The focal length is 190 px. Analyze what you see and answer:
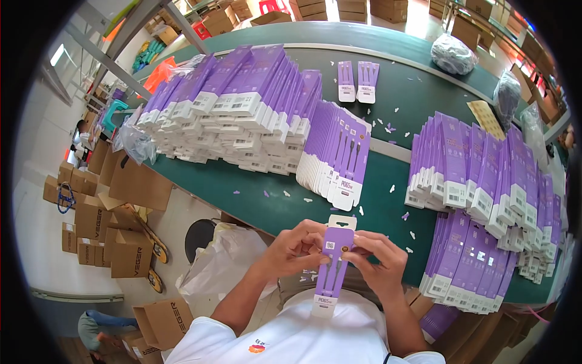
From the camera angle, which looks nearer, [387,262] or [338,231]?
[387,262]

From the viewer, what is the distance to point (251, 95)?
11.60 inches

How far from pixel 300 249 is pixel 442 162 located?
34.3cm

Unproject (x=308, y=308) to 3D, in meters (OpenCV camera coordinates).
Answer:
(0.024, 0.275, 0.371)

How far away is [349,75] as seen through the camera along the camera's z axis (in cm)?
52.2

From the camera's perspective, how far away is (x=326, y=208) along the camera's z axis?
44.8cm

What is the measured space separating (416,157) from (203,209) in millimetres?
1559

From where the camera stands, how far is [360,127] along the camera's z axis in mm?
463

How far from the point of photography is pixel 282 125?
35.8cm

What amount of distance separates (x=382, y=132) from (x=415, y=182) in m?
0.176

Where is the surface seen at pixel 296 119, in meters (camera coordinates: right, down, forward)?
(-0.003, -0.156, 0.388)

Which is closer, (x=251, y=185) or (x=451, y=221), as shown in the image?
(x=451, y=221)

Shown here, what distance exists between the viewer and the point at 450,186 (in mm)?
260

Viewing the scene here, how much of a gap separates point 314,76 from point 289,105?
12.1 centimetres

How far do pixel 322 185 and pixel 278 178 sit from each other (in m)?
0.130

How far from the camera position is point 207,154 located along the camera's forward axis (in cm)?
54.2

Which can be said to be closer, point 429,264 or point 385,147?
point 429,264

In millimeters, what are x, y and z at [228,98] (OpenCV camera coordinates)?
(-136, -180, 312)

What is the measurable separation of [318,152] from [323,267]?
258mm

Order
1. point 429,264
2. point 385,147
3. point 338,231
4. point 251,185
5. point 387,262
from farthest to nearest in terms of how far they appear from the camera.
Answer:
point 251,185
point 385,147
point 429,264
point 338,231
point 387,262

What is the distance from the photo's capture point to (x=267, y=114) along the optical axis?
325 millimetres

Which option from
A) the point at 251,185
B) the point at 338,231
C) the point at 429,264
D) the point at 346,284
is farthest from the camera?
the point at 346,284

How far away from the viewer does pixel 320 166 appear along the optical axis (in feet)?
1.392
